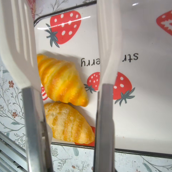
<question>State the lateral offset of the strawberry tray at <163, 84> with respect to the gripper tips. Report lengths in inches. No need to be exact.</question>
<answer>6 inches to the right.</answer>
<question>Approach-axis distance from fingertips to the strawberry tray at <163, 84>, please. Report lengths in inches. No need to be exact.</question>
<answer>Approximately 5 inches.</answer>
